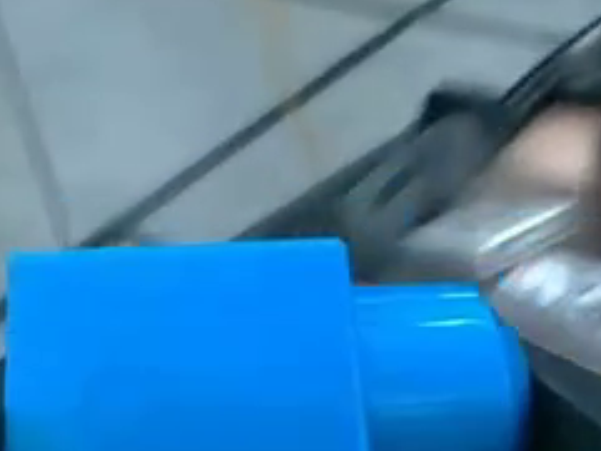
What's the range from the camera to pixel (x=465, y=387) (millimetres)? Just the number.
93
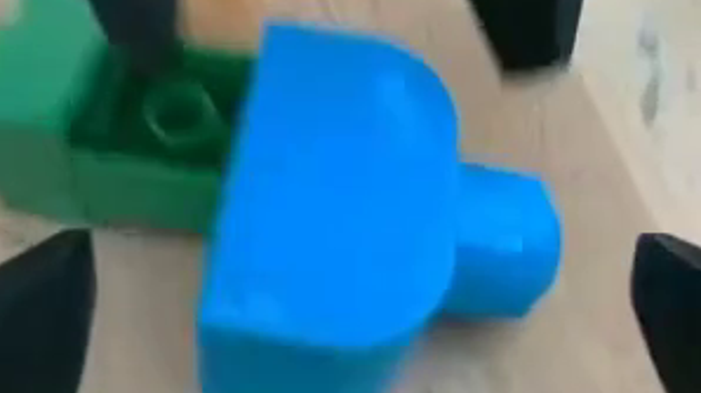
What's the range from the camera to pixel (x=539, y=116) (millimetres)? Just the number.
178
